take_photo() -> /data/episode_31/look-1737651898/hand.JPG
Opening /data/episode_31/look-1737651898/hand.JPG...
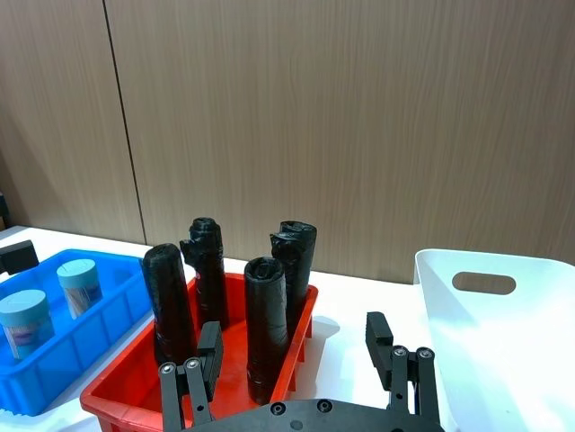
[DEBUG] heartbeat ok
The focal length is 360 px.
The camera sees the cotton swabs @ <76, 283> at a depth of 48.4 cm.
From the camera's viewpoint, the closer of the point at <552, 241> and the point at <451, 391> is the point at <451, 391>.
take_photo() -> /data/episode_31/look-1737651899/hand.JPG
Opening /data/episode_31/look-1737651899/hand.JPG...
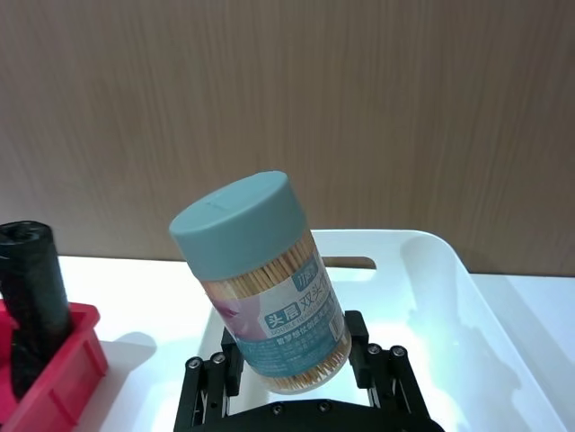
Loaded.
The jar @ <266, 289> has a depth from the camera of 11.2 cm.
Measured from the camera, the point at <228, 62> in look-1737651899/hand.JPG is 34.4 cm away.
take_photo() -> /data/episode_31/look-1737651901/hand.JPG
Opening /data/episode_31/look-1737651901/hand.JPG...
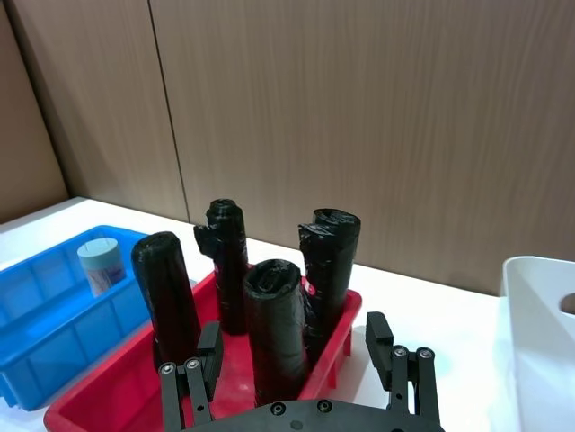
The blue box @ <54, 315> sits 46.9 cm from the camera.
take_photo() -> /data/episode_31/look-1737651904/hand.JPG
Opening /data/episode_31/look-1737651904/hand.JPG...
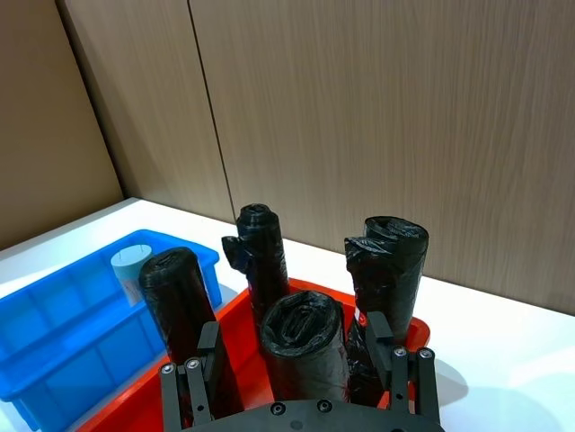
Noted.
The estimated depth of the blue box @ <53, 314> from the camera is 44.1 cm.
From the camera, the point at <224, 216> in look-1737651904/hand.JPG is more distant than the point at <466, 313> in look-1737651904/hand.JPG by 28.8 cm.
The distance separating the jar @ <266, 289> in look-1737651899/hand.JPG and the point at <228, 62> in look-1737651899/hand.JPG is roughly 29.3 cm.
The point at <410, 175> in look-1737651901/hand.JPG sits 45.1 cm from the camera.
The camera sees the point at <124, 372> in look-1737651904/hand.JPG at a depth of 35.7 cm.
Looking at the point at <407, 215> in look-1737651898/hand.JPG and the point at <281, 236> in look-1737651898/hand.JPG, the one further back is the point at <407, 215> in look-1737651898/hand.JPG.
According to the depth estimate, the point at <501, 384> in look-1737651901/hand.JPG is 26.7 cm from the camera.
